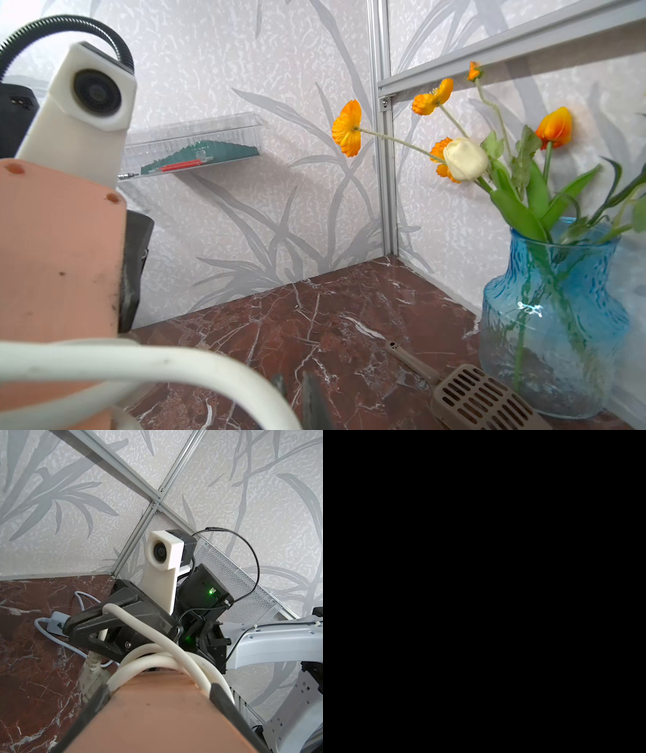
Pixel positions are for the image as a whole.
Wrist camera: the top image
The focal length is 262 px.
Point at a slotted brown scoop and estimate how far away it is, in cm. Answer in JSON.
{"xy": [488, 407], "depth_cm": 30.3}
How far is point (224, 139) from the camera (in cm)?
51.0
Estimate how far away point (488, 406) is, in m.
0.303
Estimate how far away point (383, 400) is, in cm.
35.9
